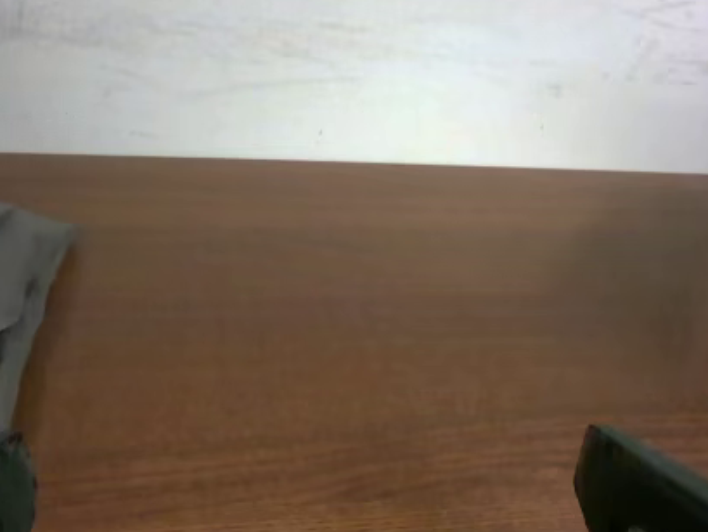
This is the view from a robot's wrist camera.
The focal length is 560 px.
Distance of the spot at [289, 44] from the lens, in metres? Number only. 0.56
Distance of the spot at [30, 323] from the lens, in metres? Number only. 0.33
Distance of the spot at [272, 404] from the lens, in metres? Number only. 0.32
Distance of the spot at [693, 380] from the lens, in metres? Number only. 0.40
